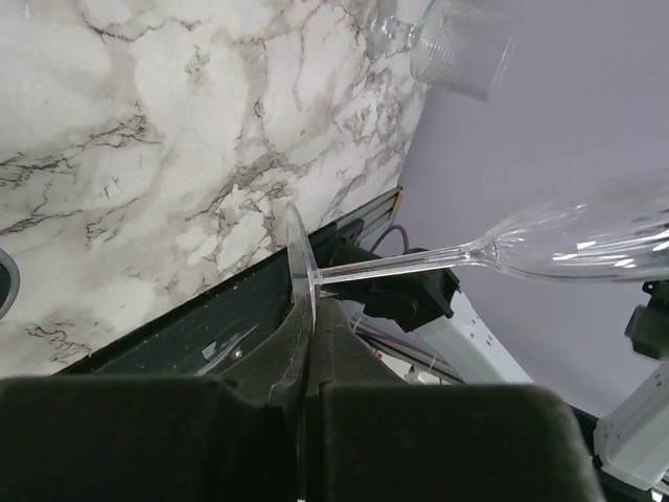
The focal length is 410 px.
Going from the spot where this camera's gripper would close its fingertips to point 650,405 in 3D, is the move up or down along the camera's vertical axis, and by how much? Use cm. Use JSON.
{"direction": "down", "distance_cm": 13.1}

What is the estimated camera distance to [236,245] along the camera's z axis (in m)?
0.293

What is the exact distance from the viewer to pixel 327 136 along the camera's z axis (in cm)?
36.1

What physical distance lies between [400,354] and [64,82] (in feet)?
2.269

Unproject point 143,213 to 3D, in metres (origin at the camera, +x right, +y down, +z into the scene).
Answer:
(-0.094, -0.020, 0.197)

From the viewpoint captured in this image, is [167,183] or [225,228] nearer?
[167,183]

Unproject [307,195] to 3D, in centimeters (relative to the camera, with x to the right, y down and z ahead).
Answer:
(-2.7, -5.6, 37.4)

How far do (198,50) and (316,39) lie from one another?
0.114m

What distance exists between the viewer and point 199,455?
0.033 metres

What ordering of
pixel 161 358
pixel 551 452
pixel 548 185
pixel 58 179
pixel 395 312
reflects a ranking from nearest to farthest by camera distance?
pixel 551 452, pixel 58 179, pixel 161 358, pixel 395 312, pixel 548 185

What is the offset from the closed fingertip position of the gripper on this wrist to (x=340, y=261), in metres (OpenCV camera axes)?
(0.010, -0.012, 0.324)

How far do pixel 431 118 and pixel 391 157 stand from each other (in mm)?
146

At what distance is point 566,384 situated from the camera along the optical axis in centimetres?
74.1

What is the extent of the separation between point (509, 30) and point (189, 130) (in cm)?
25.1

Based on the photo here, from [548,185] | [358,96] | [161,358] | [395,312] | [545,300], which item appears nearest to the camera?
[161,358]

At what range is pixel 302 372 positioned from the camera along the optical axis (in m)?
0.081

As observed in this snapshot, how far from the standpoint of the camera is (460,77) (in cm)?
33.2

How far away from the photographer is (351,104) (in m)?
0.378

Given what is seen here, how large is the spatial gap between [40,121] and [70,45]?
0.089 feet

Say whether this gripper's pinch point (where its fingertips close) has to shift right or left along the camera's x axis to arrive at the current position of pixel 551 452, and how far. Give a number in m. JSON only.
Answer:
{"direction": "right", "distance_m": 0.022}

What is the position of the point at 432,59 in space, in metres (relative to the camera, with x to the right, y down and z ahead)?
(0.078, -0.162, 0.334)

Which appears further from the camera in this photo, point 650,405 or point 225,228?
point 650,405

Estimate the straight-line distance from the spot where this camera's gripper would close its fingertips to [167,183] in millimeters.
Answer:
110

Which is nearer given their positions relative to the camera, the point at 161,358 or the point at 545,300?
the point at 161,358

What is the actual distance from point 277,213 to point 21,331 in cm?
19.9

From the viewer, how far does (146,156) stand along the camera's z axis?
0.602ft

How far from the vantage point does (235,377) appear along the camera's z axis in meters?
0.076
